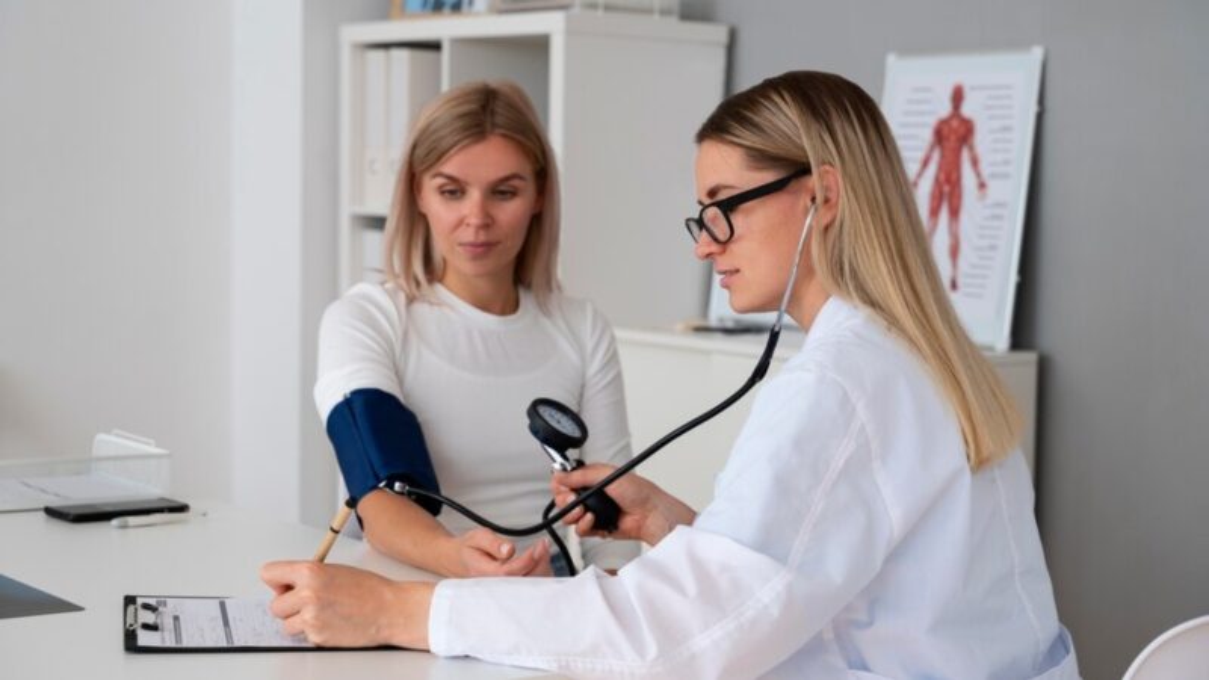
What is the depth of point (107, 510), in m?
2.381
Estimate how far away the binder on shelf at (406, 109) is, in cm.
409.0
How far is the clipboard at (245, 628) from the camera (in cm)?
179.4
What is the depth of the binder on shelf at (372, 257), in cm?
422.3
